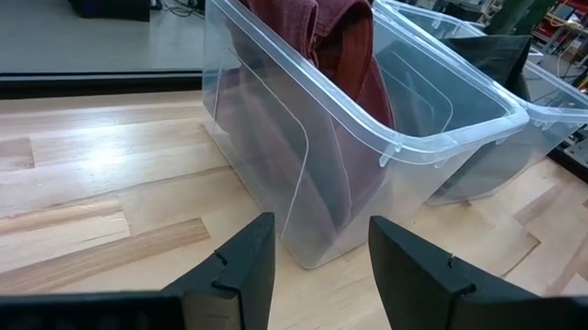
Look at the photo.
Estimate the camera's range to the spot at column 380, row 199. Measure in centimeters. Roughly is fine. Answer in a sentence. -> Its depth is about 23 centimetres.
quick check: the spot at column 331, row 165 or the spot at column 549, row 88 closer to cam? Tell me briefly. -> The spot at column 331, row 165, I think.
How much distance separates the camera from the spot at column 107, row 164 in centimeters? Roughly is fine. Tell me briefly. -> Somewhere near 28 centimetres.
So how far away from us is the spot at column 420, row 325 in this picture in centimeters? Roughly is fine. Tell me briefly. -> 7 centimetres from the camera.
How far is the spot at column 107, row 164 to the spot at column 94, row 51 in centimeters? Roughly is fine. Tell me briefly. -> About 213 centimetres apart.
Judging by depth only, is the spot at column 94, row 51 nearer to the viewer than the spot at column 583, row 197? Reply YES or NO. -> NO.
